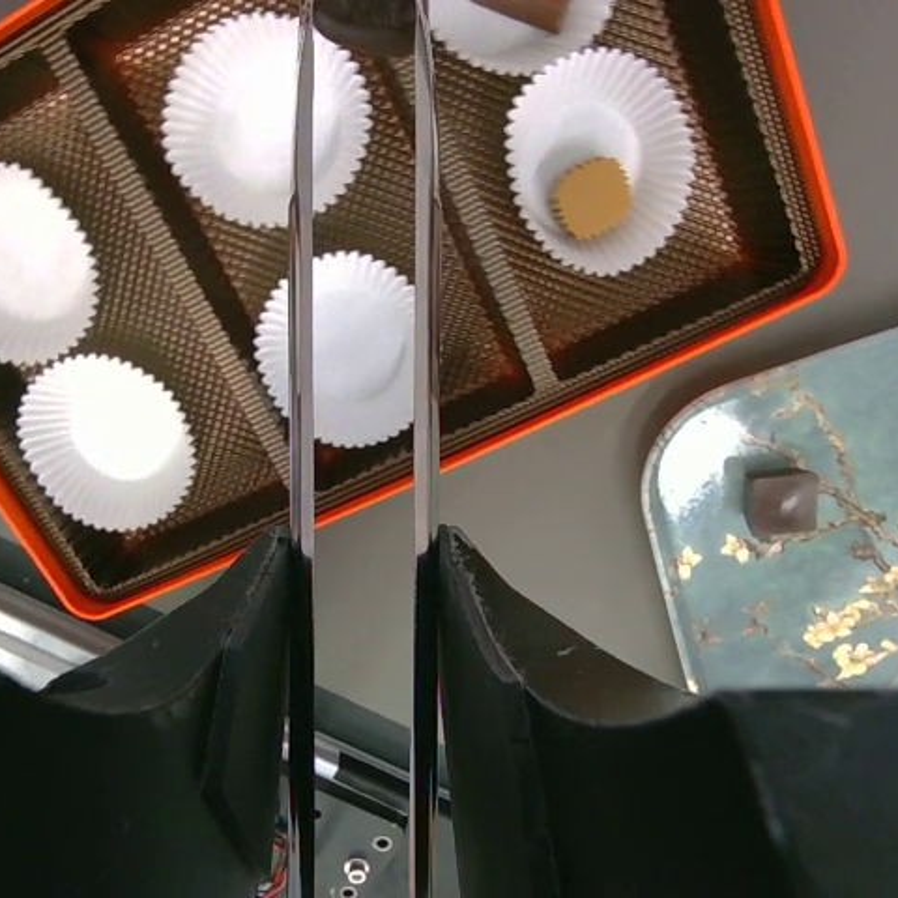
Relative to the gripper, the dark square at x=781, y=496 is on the right.
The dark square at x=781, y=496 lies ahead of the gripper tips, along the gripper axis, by 104 millimetres.
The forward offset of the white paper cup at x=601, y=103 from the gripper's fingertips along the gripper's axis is 181 millimetres.
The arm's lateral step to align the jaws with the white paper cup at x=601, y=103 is 84 millimetres to the right.
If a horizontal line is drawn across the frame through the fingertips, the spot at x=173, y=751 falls below it.
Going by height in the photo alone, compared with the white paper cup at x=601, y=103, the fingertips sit lower.
